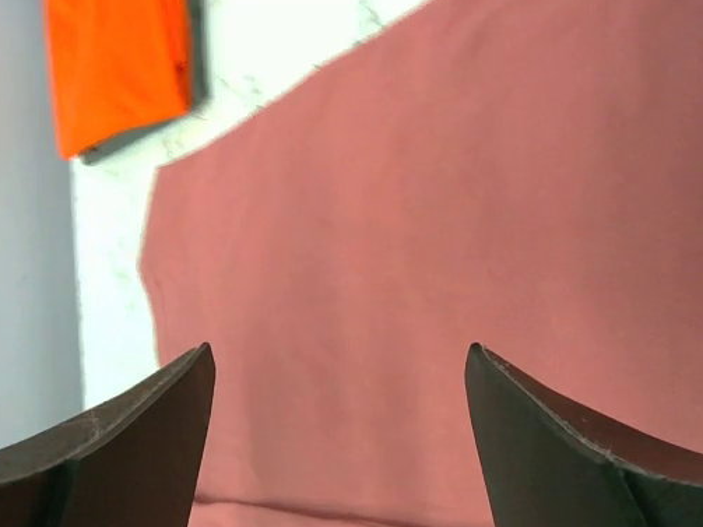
Q: Which sits closer to the camera, the point at (x=688, y=262) or the point at (x=38, y=139), in this frame?
A. the point at (x=688, y=262) B. the point at (x=38, y=139)
A: A. the point at (x=688, y=262)
Q: Work out how far the point at (x=489, y=474) is from the camera's viewpoint.
A. 0.031 m B. 0.063 m C. 0.128 m
A: C. 0.128 m
Q: How long would a straight line from the point at (x=38, y=139) to the point at (x=489, y=474) be?
A. 0.670 m B. 0.366 m
A: A. 0.670 m
Q: Checking: how far is the point at (x=589, y=485) from the point at (x=60, y=487)?
A. 0.174 m B. 0.269 m C. 0.072 m D. 0.112 m
A: C. 0.072 m
Q: So how far away from us is the point at (x=589, y=485) in this picture?
A. 0.076 m B. 0.047 m C. 0.122 m
A: A. 0.076 m
